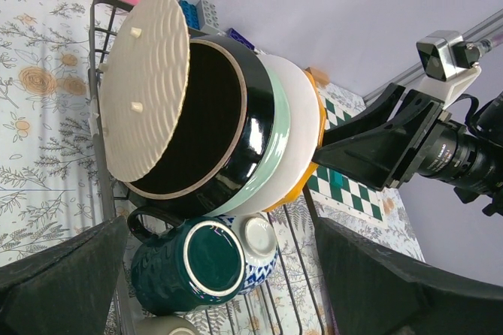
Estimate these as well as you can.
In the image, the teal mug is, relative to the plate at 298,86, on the left.
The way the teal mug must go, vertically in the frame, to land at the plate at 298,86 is up.
